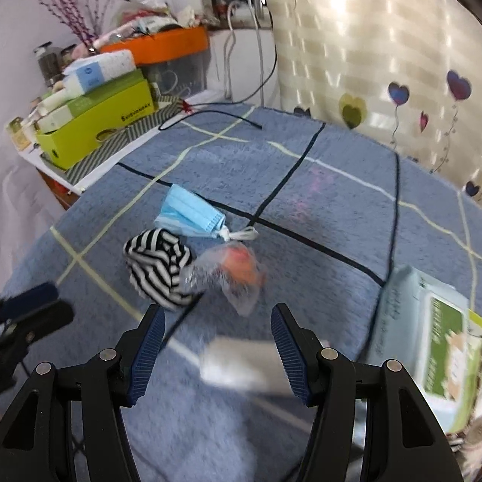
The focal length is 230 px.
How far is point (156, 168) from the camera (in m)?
0.339
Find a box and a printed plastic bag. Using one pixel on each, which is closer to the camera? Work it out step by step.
Box: pixel (82, 135), depth ≈ 37.6 cm
Printed plastic bag: pixel (230, 265), depth ≈ 19.8 cm
Depths: 19.8 < 37.6
Answer: printed plastic bag
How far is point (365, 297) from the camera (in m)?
0.190
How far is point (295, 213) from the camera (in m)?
0.258
